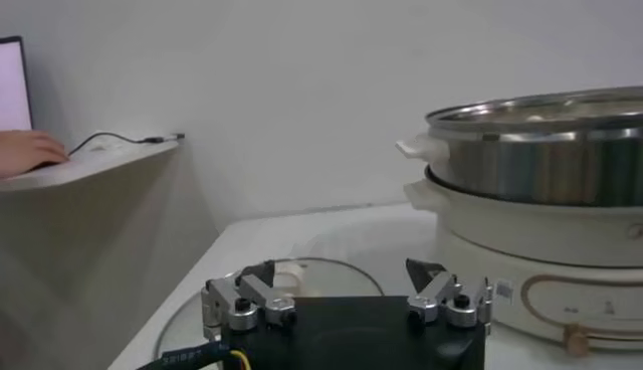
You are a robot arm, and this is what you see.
How far from the camera would you say the spot at pixel column 539, row 264 is? Give it in mm. Number only.
293
At what distance from the camera does the spot at pixel column 389, row 223 appear? Give it in mm. Number only.
659
Give me the range from the camera to the spot at pixel column 32, row 168. Give it in mm. Number only.
465
Please tell me the depth of the spot at pixel column 211, row 128 as seen from the camera. Give it in mm. Number only.
741
camera to the spot at pixel column 190, row 191 distance pls
Give it in mm. Number only.
784
